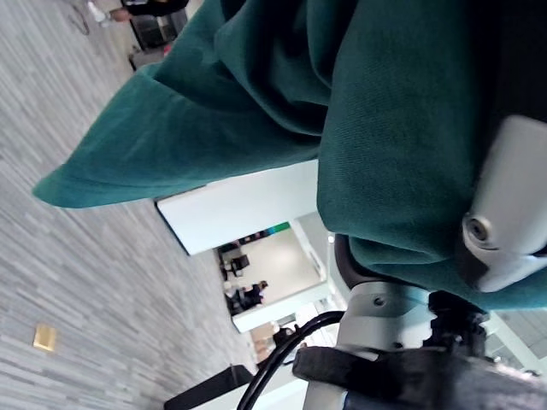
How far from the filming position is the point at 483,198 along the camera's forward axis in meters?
0.063

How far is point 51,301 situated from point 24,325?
13.7 centimetres

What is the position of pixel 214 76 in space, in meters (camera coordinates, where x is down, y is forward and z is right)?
(-0.073, 0.140, -0.036)

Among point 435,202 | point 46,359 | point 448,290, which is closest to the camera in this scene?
point 435,202

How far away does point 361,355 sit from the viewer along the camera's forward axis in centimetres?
14.4

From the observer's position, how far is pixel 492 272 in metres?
0.077

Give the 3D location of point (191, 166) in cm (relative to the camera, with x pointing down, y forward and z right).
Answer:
(-2.9, 16.3, -5.7)

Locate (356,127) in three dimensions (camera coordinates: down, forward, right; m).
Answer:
(-0.028, 0.086, 0.025)

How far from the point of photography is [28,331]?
3.070ft

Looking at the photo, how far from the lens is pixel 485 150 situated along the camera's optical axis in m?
0.059

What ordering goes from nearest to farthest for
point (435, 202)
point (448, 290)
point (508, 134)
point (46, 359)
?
point (508, 134) < point (435, 202) < point (448, 290) < point (46, 359)

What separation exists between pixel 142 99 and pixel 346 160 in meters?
0.137

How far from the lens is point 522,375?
104 millimetres

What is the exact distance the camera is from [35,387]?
896 millimetres

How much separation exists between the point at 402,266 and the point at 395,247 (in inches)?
0.76

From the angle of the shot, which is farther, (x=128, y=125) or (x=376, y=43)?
(x=128, y=125)

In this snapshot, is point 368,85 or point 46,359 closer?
point 368,85

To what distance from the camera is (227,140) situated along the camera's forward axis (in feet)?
0.497

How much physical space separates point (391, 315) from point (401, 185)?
95 mm

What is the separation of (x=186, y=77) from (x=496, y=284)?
0.171 metres

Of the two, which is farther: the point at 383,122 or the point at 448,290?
the point at 448,290

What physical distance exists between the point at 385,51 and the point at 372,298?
0.453ft

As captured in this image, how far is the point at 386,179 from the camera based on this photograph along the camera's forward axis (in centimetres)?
9.2
